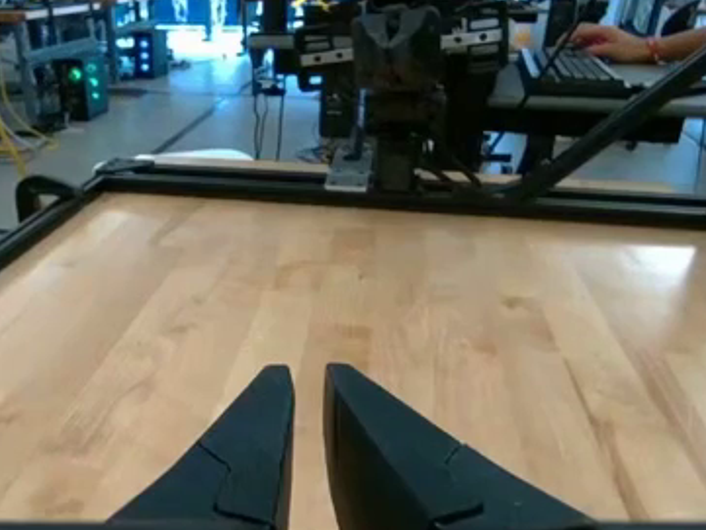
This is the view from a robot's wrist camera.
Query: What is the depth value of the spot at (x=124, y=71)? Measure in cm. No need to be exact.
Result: 559 cm.
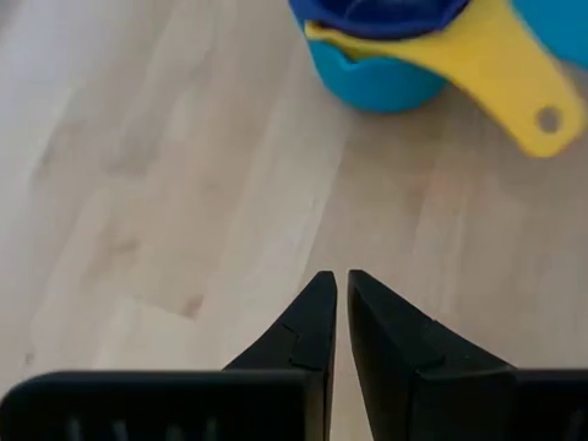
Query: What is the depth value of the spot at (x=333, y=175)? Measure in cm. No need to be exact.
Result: 22 cm.
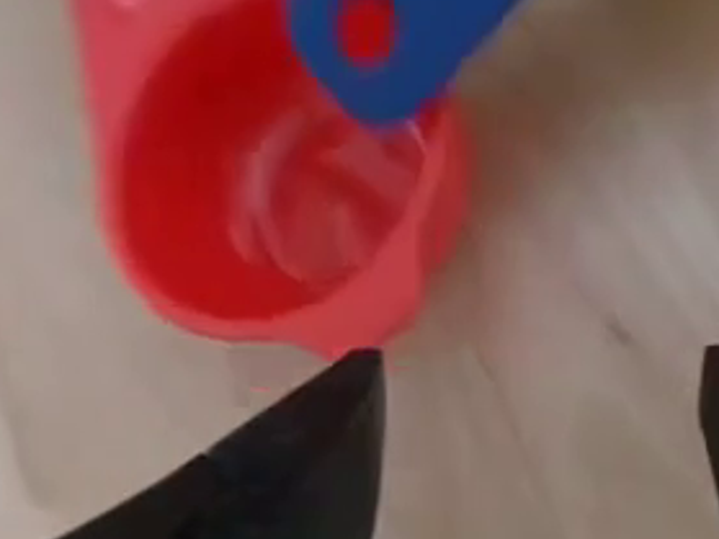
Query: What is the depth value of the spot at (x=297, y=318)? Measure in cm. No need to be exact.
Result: 13 cm.
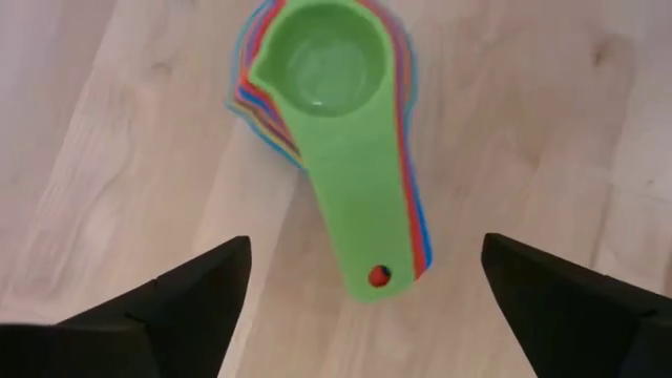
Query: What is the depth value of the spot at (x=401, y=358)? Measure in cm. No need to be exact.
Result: 20 cm.
